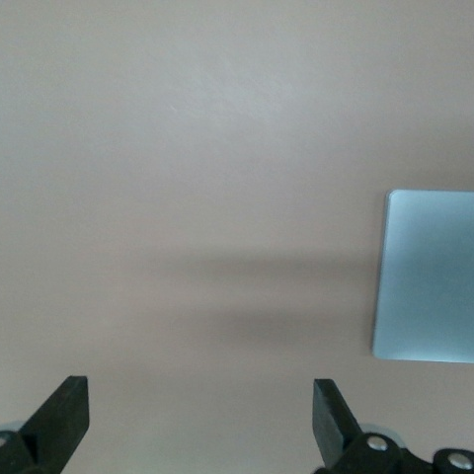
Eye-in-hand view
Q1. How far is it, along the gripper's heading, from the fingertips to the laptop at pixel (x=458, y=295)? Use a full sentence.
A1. For the fingertips to be even with the laptop at pixel (x=458, y=295), the arm must advance 0.287m.

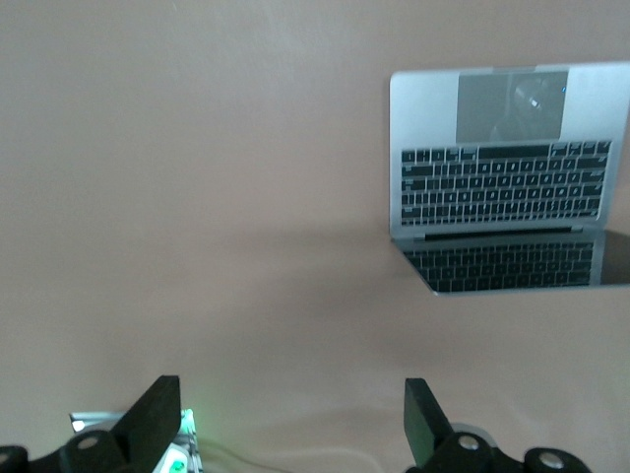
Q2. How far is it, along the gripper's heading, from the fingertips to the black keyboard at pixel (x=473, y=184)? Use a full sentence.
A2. For the fingertips to be even with the black keyboard at pixel (x=473, y=184), the arm must advance 0.349m.

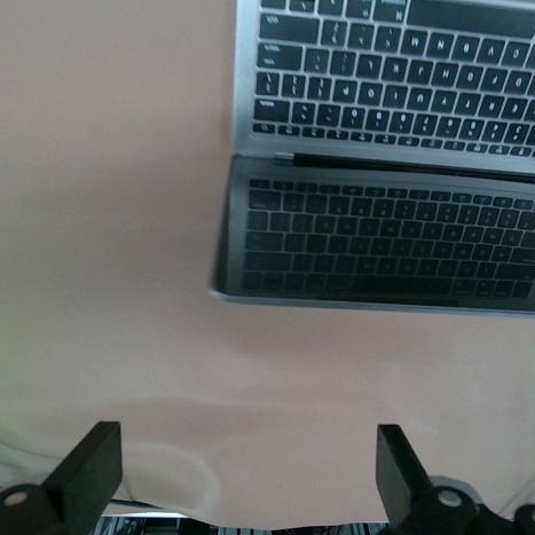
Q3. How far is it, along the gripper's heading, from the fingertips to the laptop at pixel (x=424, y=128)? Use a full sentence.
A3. For the fingertips to be even with the laptop at pixel (x=424, y=128), the arm must advance 0.191m.

